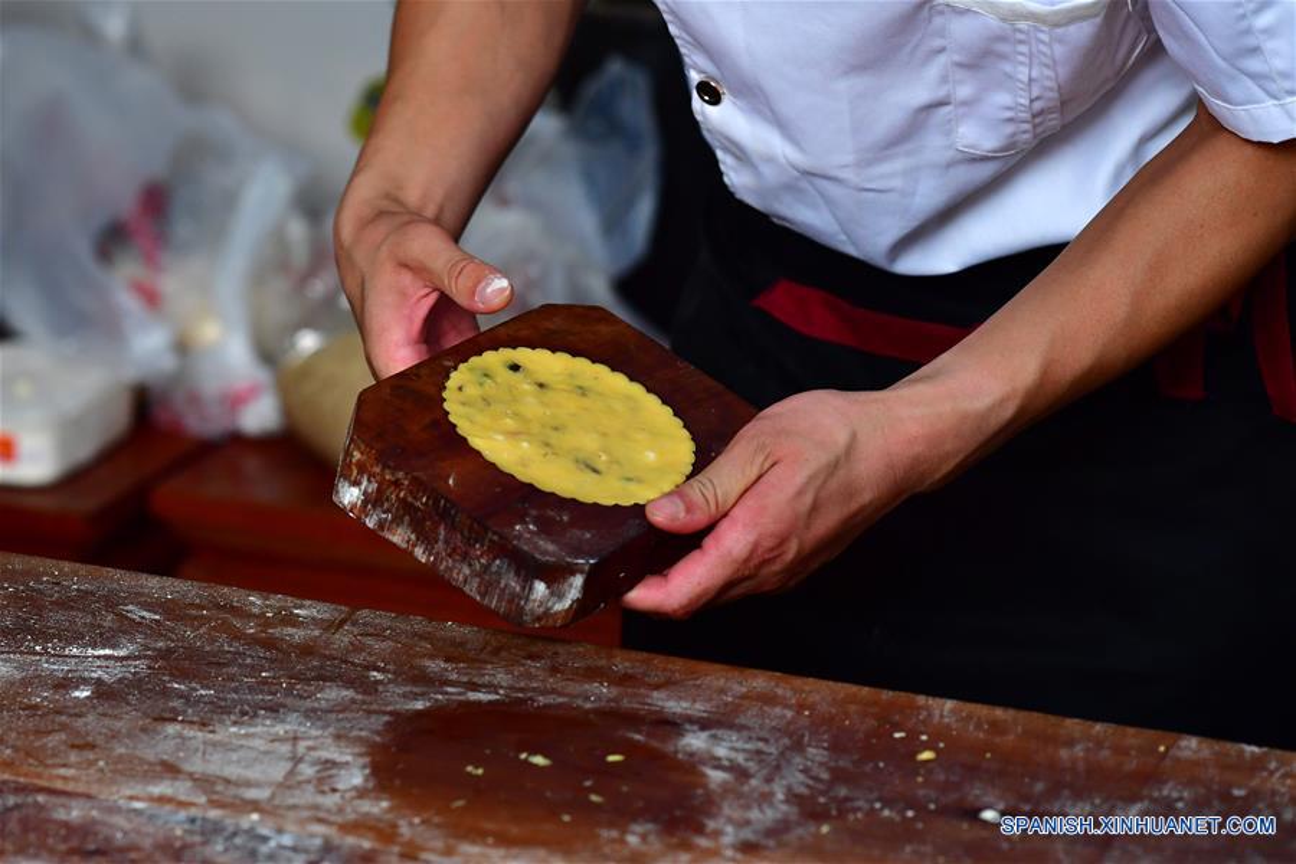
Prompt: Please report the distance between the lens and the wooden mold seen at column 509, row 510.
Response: 107.3 cm from the camera.

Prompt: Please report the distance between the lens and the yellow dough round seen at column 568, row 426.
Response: 114.9 cm from the camera.

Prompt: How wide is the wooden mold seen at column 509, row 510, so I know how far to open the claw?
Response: 18.2 cm, roughly.

